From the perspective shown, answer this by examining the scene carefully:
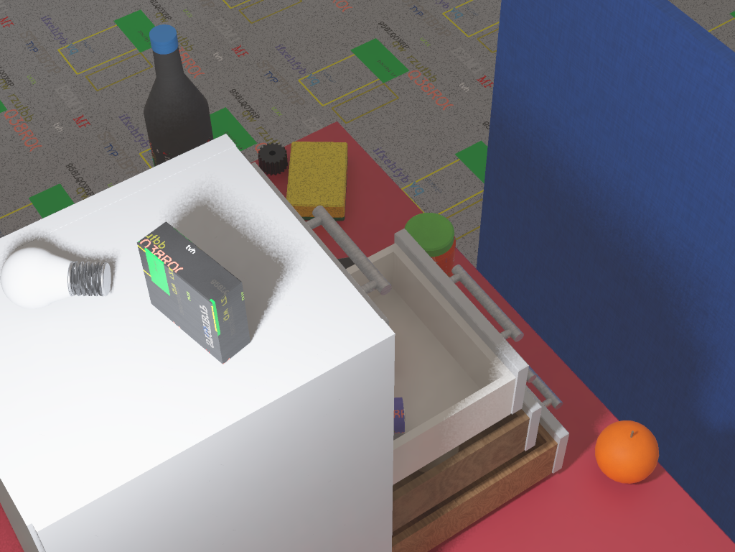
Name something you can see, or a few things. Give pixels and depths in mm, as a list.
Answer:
- bulb [50,278]: 906 mm
- box [194,292]: 856 mm

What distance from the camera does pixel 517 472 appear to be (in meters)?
1.312

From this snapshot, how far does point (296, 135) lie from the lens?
2588 mm

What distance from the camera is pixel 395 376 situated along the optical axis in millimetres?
1225

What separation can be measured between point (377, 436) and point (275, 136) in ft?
5.379

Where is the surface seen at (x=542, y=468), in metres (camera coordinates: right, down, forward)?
(0.187, 0.204, 1.347)

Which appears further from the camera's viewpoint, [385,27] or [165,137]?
[385,27]

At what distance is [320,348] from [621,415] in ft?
4.031

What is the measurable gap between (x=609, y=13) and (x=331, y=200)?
42.0 centimetres

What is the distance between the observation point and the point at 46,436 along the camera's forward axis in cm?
86.6

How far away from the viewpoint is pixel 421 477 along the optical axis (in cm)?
119.5

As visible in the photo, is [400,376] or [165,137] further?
[165,137]

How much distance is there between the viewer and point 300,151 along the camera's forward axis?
65.22 inches

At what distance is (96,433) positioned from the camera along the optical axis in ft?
2.846

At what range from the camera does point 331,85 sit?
8.792 feet

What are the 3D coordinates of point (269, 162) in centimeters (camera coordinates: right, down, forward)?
(-12.8, -14.8, 165.3)

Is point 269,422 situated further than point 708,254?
No

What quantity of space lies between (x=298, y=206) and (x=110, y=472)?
0.788m
